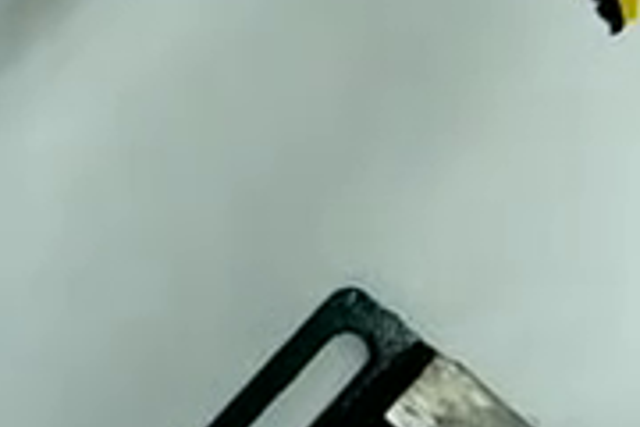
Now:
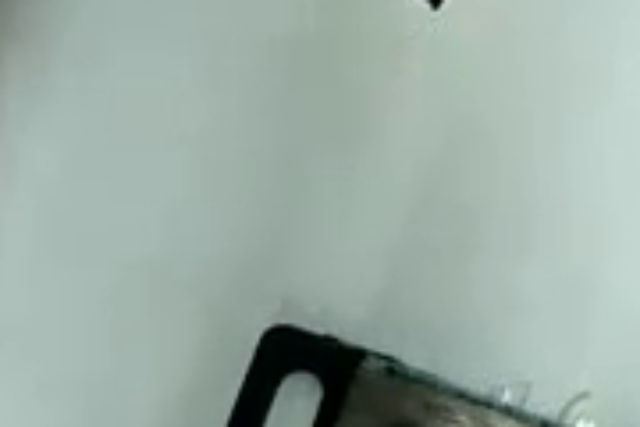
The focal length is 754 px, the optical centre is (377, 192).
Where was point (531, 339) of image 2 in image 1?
[556, 376]
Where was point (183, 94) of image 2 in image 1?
[332, 37]
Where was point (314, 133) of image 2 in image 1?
[439, 123]
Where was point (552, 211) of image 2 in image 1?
[613, 274]
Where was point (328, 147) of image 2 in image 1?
[446, 140]
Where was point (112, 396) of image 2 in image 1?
[163, 283]
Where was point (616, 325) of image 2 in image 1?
[628, 391]
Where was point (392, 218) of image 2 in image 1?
[479, 225]
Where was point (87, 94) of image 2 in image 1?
out of view
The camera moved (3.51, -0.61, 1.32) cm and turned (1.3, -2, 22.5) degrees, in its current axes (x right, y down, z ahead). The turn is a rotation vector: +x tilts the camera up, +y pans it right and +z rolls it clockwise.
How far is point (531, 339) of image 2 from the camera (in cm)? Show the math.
Same point in image 1: (556, 376)
Lens distortion: too large to triangulate
Estimated depth ≈ 19.0 cm
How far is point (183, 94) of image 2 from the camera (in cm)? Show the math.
Same point in image 1: (332, 37)
Lens distortion: too large to triangulate
Estimated depth ≈ 21.5 cm
